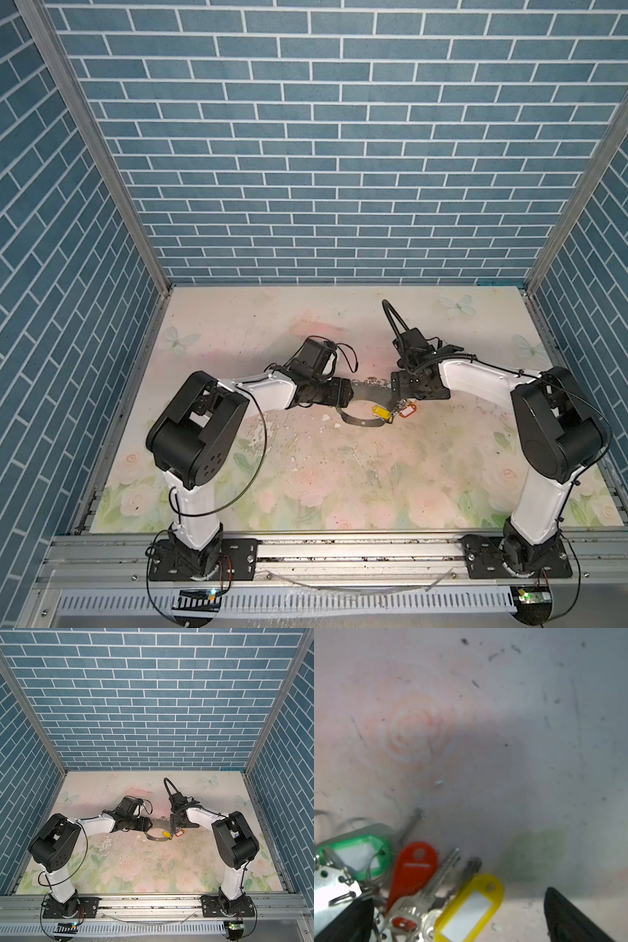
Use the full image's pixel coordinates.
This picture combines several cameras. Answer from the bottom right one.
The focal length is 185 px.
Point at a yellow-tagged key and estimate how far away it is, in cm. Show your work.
Location: (469, 912)
Edge pixels: (450, 901), (484, 927)
Apparent span = √((484 - 450)² + (927 - 901)²) = 43 px
True span ≈ 2.3 cm
Distance from the camera = focal length · true span / apparent span = 185 · 2.3 / 43 = 9.9 cm
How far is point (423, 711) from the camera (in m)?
0.10
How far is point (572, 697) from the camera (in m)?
0.10
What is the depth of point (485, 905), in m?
0.10
